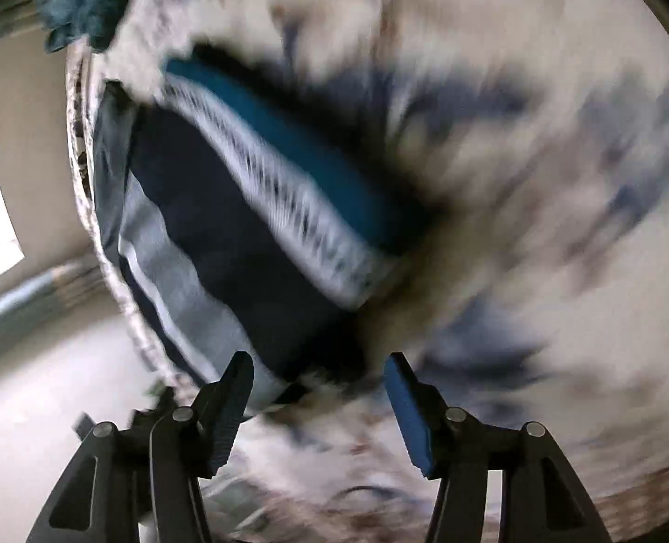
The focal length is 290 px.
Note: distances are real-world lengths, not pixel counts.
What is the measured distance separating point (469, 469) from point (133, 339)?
2.21 metres

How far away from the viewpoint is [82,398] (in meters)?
1.18

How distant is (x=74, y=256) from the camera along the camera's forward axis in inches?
49.49

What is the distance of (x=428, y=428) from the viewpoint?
68 mm

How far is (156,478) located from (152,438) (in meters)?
0.01

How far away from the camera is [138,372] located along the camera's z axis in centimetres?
151.8

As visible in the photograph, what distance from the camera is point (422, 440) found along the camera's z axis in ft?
0.22

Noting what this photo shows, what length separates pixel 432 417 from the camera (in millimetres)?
73

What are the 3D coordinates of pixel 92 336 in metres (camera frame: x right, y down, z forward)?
(-1.739, 0.448, 1.487)

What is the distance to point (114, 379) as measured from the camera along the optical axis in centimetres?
139.7

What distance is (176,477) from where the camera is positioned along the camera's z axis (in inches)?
1.69

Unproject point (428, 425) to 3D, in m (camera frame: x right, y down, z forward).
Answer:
(0.027, 0.043, 0.069)

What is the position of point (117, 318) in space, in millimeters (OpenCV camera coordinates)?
(-1615, 334, 1674)

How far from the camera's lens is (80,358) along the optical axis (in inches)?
52.67
